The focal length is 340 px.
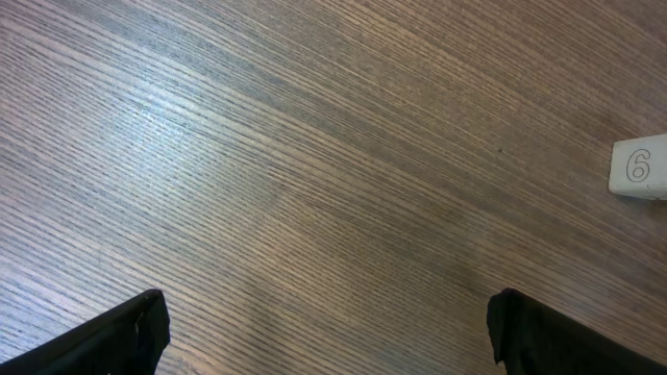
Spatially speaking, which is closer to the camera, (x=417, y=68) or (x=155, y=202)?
(x=155, y=202)

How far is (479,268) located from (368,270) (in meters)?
0.061

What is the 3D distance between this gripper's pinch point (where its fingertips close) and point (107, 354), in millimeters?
53

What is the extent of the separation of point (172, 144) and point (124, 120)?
0.024m

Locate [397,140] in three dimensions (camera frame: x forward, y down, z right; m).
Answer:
(0.176, -0.025, 0.032)

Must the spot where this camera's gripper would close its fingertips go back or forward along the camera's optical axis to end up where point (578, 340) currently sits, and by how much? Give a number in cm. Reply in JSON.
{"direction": "back", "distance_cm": 2.9}

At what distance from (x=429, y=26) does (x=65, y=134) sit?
187 mm

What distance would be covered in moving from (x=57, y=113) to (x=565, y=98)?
0.858ft

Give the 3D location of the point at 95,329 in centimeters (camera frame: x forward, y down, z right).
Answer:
(6.9, 2.9, -5.0)

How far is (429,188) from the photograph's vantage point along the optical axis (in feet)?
0.583

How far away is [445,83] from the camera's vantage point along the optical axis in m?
0.181

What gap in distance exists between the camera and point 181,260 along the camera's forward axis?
0.158 meters

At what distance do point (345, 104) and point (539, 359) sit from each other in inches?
5.21

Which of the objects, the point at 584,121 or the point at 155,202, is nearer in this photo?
the point at 155,202

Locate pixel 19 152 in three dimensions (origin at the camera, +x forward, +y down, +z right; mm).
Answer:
(150, -16, -141)

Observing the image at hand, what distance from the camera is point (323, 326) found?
0.546ft

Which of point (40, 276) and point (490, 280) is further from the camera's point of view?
point (490, 280)

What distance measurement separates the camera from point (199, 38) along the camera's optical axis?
0.163 meters

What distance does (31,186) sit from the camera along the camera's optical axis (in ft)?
0.491

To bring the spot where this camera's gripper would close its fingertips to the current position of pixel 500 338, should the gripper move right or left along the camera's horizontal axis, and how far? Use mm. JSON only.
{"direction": "right", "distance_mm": 49}

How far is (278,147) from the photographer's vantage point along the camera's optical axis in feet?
0.547

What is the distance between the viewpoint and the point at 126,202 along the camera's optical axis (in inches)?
6.12

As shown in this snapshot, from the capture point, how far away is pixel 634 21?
0.201 m

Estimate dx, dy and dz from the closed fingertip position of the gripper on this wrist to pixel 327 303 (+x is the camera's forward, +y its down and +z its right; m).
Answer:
(0.072, 0.023, -0.003)

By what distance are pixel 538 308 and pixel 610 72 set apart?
19.0 cm
